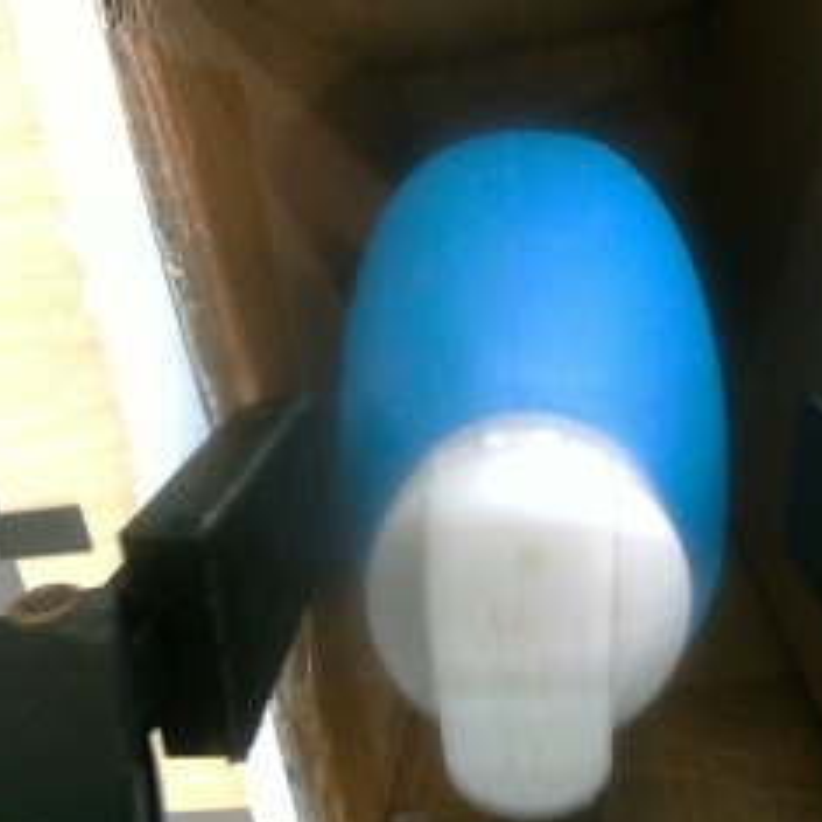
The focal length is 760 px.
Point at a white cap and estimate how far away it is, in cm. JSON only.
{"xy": [526, 585], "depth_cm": 6.9}
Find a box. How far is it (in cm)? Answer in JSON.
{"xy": [785, 110], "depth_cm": 14.5}
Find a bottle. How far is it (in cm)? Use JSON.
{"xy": [529, 397], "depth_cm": 7.0}
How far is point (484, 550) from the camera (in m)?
0.069
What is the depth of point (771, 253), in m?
0.158
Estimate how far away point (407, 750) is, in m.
0.159
